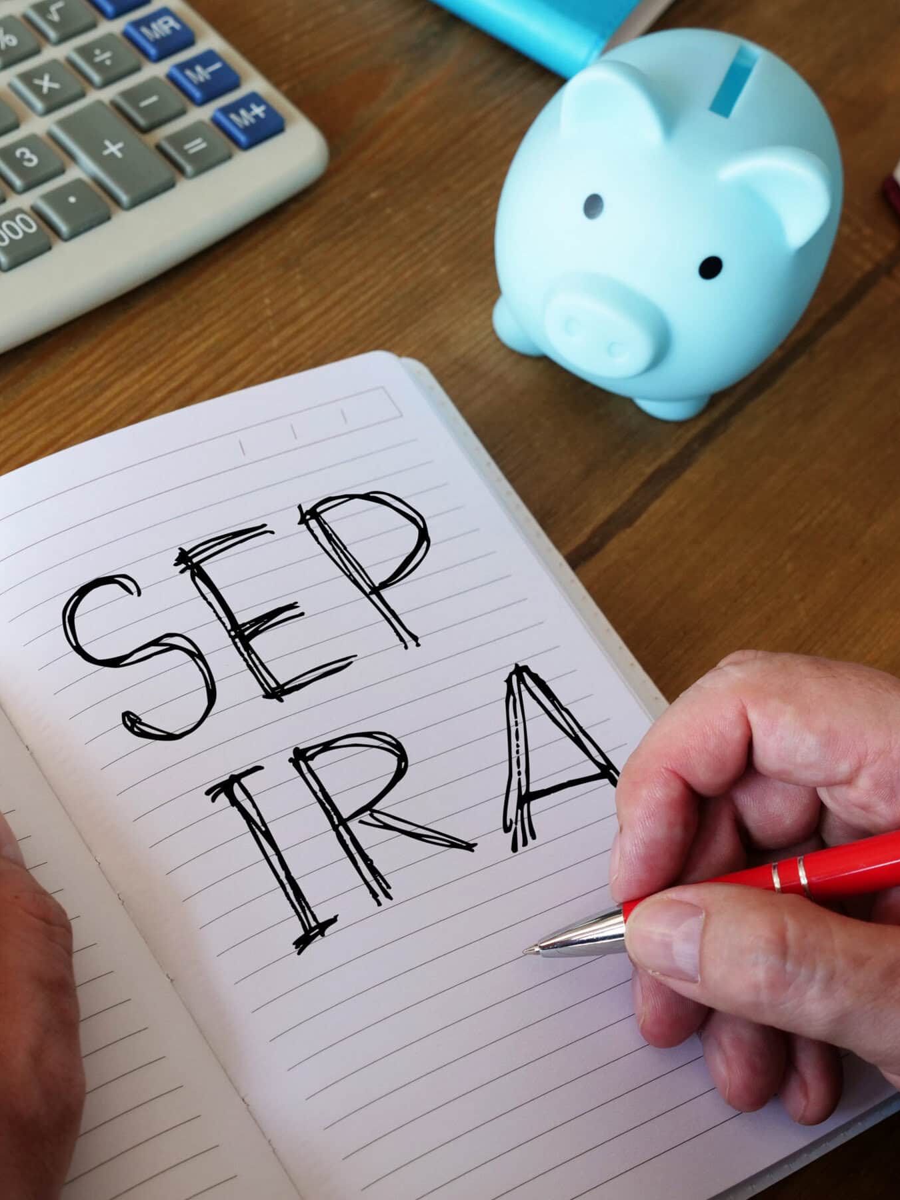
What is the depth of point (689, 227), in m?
0.549
